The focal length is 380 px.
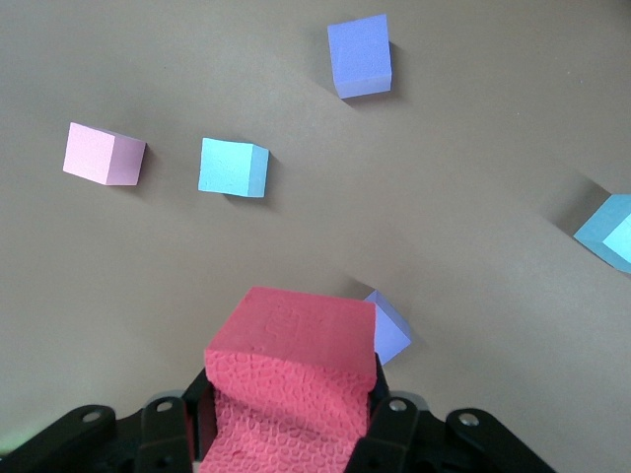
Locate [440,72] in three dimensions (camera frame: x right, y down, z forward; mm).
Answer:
(139, -193, 436)

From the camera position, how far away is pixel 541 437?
468 millimetres

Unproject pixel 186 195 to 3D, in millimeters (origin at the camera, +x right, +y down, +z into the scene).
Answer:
(-173, -59, 502)

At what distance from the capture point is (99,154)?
44.8cm

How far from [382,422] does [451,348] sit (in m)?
0.403

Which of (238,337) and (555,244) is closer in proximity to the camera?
(238,337)

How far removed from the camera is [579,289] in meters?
0.440

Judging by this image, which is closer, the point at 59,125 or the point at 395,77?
the point at 395,77

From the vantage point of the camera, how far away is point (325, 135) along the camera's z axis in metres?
0.464

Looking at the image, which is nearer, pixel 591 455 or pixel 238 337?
pixel 238 337

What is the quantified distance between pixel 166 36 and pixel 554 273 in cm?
55.6

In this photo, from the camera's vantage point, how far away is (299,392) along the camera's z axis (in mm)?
131

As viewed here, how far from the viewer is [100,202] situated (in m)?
0.523

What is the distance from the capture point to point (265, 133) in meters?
0.475

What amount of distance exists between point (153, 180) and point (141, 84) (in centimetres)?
12.5

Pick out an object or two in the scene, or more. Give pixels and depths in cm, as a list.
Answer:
- red block (296,345): 14.1 cm

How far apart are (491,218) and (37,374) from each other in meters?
0.680

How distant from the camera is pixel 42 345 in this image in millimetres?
565
